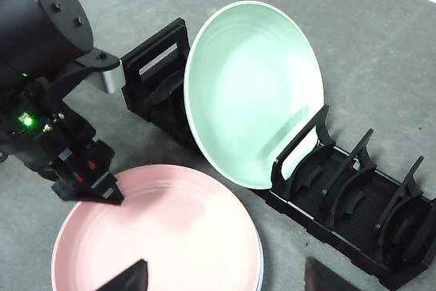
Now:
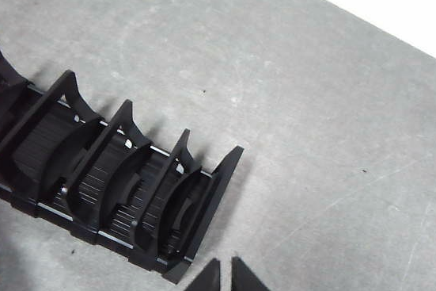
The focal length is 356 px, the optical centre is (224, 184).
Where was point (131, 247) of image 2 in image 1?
[359, 250]
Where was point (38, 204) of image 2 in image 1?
[288, 202]
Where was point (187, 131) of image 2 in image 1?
[421, 158]
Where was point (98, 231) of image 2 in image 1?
[332, 231]
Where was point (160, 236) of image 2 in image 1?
[383, 246]
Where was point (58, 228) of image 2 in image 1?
[297, 224]
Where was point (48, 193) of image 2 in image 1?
[294, 196]
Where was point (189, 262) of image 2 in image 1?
[426, 266]
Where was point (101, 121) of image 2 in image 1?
[334, 146]
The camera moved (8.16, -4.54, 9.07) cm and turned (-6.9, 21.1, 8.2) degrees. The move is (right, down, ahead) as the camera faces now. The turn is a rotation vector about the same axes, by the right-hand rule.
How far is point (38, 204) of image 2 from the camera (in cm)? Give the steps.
Match in image 1: (288, 202)
Lens distortion: small
Corrected for the turn = (288, 202) rotated by (6.9, -21.1, -8.2) degrees = (154, 159)
Shift in x = 154 − 38 = 116 px
Pixels from centre = 154 − 224 = -70 px
Depth = (focal length × move right − pixels from centre × move ahead) ÷ shift = (356 × 8.16 − (-70) × 9.07) ÷ 116 = (2904.96 − (-634.9)) ÷ 116 = 3539.86 ÷ 116 = 30.5 cm
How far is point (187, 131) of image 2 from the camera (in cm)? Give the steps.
Match in image 1: (421, 158)
Lens distortion: small
Corrected for the turn = (421, 158) rotated by (6.9, -21.1, -8.2) degrees = (268, 103)
Shift in x = 268 − 187 = 81 px
Pixels from centre = 268 − 224 = 44 px
Depth = (focal length × move right − pixels from centre × move ahead) ÷ shift = (356 × 8.16 − 44 × 9.07) ÷ 81 = (2904.96 − 399.08) ÷ 81 = 2505.88 ÷ 81 = 30.9 cm
